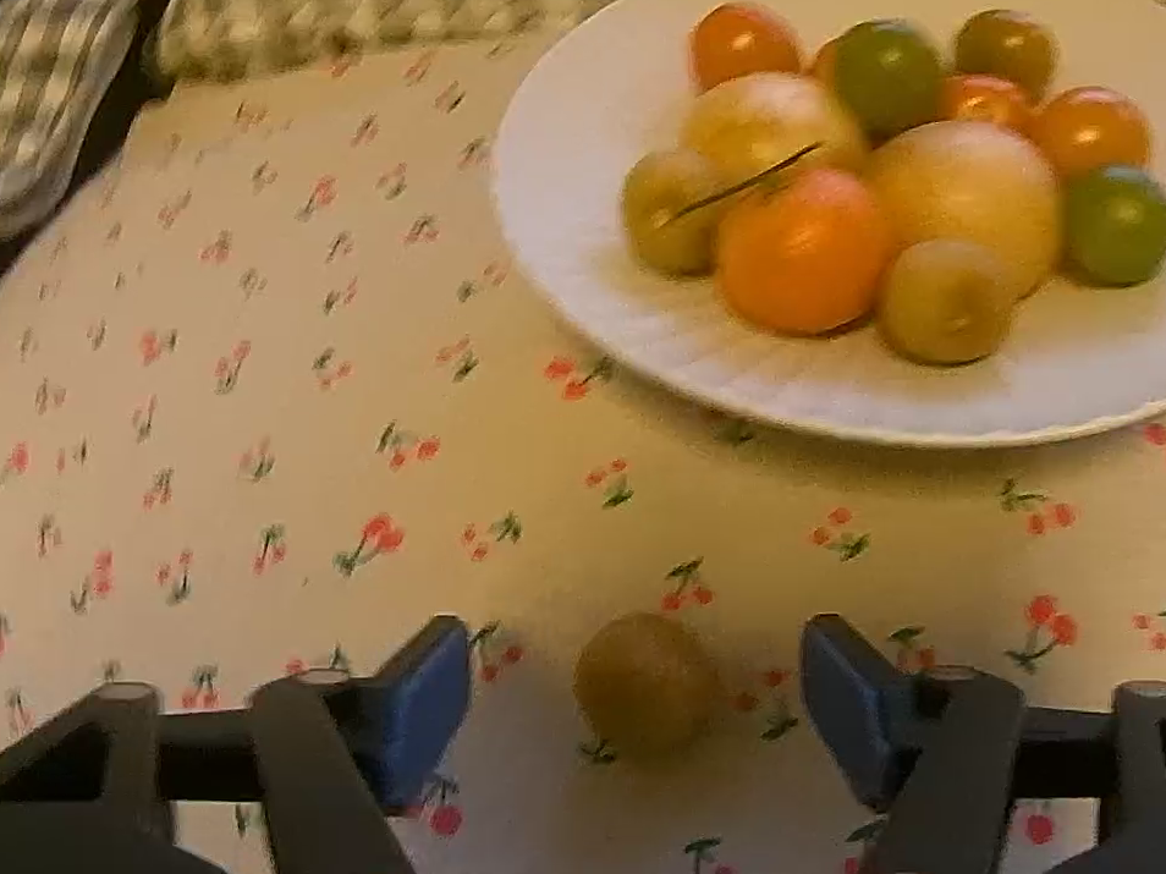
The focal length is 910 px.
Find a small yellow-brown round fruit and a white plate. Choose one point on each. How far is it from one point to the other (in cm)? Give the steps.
Small yellow-brown round fruit: pixel (644, 676), depth ≈ 15.9 cm
White plate: pixel (1085, 357), depth ≈ 17.1 cm
Gap in the image plane ≈ 10.8 cm
Depth gap = 17.1 - 15.9 = 1.2 cm
Distance = √(gap in the image plane² + depth gap²) = √(10.8² + 1.2²) = 10.9 cm
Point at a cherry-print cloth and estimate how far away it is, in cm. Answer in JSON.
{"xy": [264, 412], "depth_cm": 24.3}
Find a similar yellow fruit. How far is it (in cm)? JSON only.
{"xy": [944, 180], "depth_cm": 18.5}
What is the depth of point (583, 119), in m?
0.241
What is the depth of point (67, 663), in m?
0.200
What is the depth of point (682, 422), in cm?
21.7
